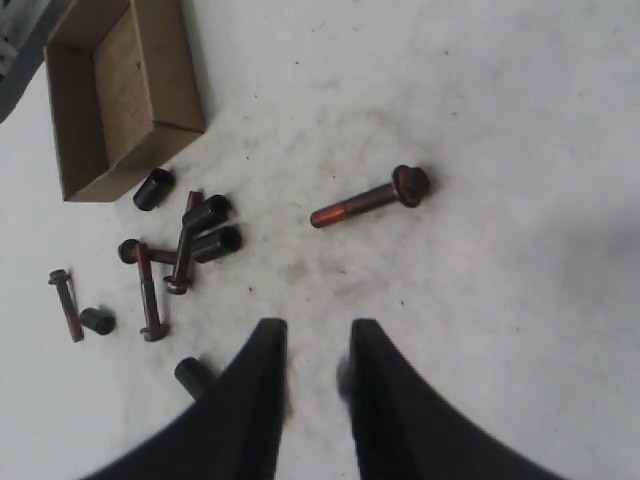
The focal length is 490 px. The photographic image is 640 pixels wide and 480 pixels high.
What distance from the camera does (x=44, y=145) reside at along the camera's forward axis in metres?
0.47

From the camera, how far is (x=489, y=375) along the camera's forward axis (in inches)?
8.09

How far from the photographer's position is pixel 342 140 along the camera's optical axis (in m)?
0.25

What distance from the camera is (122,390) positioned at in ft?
1.31

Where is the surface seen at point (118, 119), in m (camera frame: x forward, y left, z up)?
(0.383, 0.156, 0.077)

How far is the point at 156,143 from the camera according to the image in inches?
12.80

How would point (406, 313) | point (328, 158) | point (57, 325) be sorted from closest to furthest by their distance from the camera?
point (406, 313)
point (328, 158)
point (57, 325)

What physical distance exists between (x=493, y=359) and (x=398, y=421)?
145 mm

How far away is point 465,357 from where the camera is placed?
21.2 centimetres

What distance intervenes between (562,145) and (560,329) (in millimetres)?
69

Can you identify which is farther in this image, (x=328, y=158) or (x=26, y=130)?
(x=26, y=130)

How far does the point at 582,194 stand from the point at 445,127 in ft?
0.20

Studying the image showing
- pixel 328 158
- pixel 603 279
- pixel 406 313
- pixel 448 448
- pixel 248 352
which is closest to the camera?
pixel 448 448

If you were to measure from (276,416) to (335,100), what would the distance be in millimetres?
179

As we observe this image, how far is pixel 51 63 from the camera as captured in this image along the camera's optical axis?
1.374 feet

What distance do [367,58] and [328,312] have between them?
0.13 m

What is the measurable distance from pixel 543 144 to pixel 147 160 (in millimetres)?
257

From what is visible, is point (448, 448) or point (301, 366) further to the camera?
point (301, 366)

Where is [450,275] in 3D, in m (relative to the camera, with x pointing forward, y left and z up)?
(0.214, -0.057, -0.025)

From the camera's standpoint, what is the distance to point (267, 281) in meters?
0.29

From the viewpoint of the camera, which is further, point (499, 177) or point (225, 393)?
point (499, 177)

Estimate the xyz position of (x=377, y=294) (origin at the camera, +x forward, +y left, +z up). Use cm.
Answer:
(23.8, -2.8, -3.7)

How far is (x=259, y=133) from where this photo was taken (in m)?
0.28
